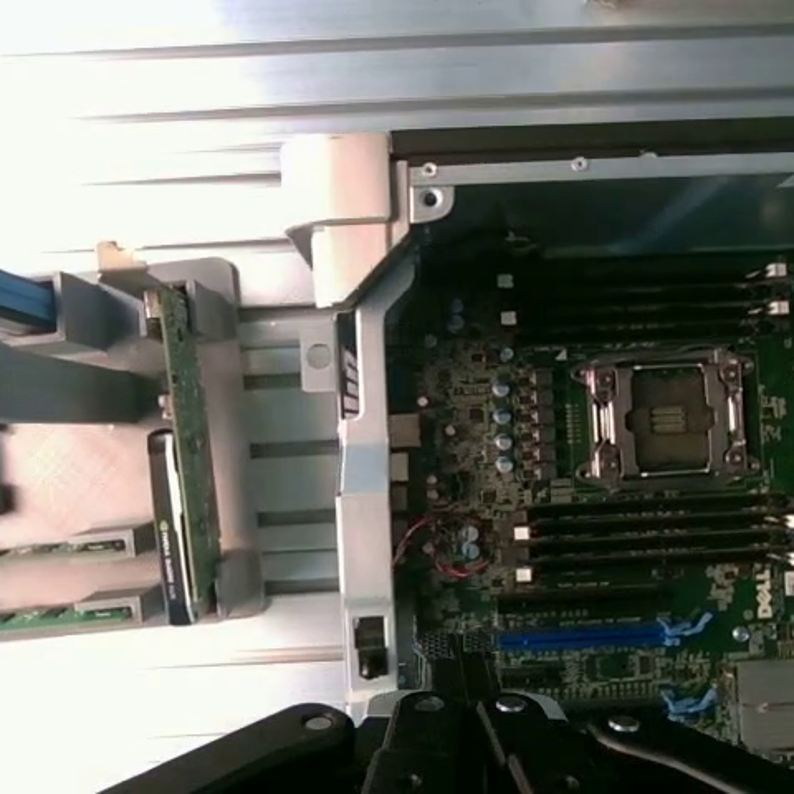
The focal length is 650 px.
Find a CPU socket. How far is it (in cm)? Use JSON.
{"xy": [665, 409], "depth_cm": 35.9}
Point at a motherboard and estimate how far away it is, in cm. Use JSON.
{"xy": [626, 434], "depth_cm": 35.2}
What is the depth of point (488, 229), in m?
0.295
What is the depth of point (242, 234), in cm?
38.4
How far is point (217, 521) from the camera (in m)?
0.356
